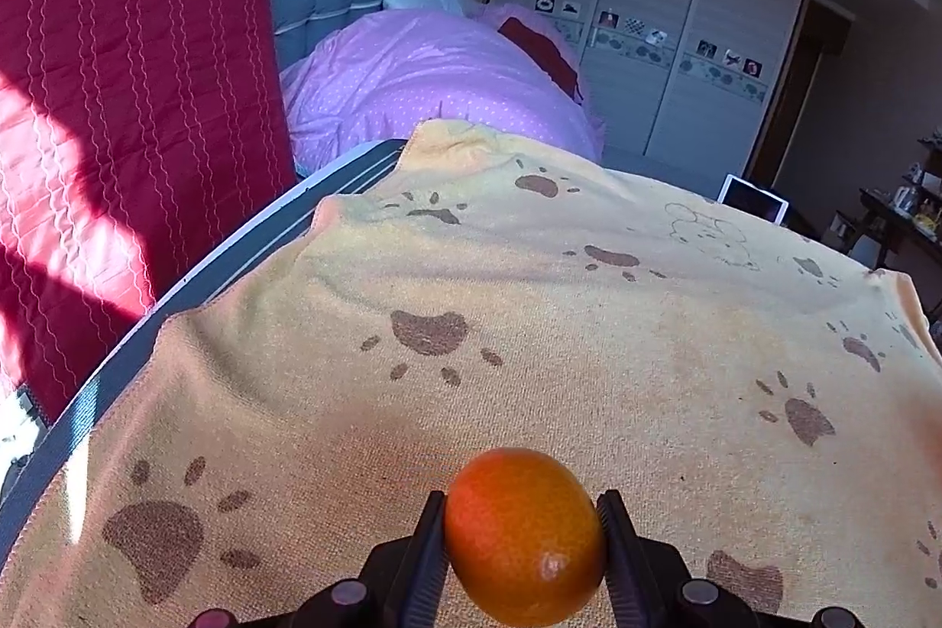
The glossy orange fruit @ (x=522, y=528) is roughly 3.5 cm across.
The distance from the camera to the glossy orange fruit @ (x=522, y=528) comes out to 9.5 cm.
